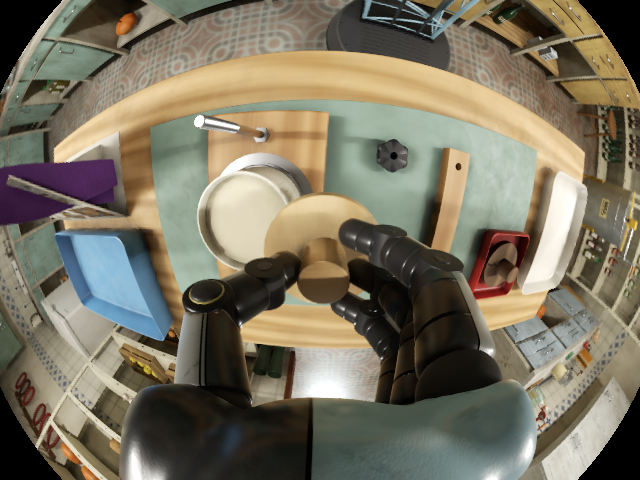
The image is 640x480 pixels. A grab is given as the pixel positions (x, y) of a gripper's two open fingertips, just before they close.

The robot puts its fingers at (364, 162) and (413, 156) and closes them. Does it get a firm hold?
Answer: Yes

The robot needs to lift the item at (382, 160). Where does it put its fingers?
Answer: [[388, 178], [389, 132]]

